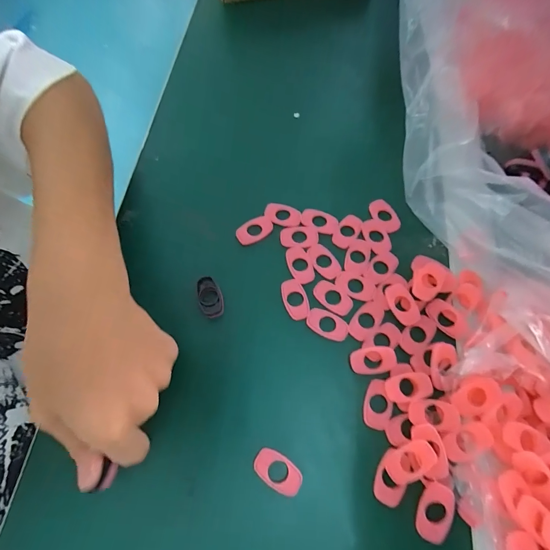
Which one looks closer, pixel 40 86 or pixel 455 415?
pixel 455 415

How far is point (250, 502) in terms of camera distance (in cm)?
26.2

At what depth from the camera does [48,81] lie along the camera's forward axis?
0.25 meters

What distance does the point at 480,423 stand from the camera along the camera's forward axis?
21.4cm

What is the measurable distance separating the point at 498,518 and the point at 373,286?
16.1 cm

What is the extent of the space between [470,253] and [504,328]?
59 millimetres

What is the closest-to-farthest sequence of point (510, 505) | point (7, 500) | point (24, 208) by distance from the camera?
point (510, 505) → point (7, 500) → point (24, 208)

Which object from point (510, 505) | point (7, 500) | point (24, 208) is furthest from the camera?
point (24, 208)

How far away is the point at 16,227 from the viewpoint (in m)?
0.30

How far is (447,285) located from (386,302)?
51mm

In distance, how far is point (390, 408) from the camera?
225 mm

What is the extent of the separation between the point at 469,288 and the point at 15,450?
14.90 inches

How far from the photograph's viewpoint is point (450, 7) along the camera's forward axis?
0.28m

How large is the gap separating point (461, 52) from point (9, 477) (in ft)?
1.61

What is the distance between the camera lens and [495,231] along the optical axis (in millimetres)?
231

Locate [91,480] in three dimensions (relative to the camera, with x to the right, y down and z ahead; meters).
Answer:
(-0.105, 0.117, 0.183)

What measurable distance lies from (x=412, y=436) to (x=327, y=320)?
0.310 ft

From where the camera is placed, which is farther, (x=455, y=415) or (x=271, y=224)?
(x=271, y=224)

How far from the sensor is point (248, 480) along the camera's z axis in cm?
26.7

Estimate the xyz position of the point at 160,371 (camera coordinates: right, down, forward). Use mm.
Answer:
(-70, 59, 196)

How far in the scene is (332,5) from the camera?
42.8 centimetres

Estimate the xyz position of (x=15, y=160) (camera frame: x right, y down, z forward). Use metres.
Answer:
(-0.207, -0.091, 0.256)
